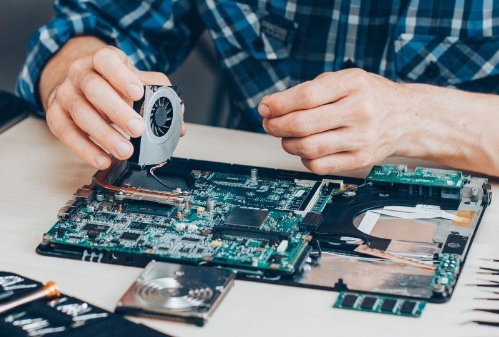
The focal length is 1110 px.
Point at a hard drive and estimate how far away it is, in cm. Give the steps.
Pixel: (176, 292)
Edges: (118, 302), (231, 286)
Size in the image = √((231 - 118)² + (302 - 286)²) = 114 px
Physical size ≈ 8.7 cm
Depth = focal length × physical size / size in the image = 1110 × 8.7 / 114 = 84.7 cm
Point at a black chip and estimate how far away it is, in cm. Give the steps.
Pixel: (246, 218)
Edges: (225, 219), (267, 216)
Size in the image = √((267 - 225)² + (219 - 216)²) = 42 px
Physical size ≈ 3.6 cm
Depth = focal length × physical size / size in the image = 1110 × 3.6 / 42 = 95.1 cm
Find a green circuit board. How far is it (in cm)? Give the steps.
Pixel: (204, 225)
Edges: (47, 233), (319, 218)
Size in the image = √((319 - 47)² + (233 - 218)²) = 272 px
Physical size ≈ 23.0 cm
Depth = focal length × physical size / size in the image = 1110 × 23.0 / 272 = 93.9 cm
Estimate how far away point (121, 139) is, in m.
0.977
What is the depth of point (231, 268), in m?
0.883
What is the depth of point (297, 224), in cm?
93.5
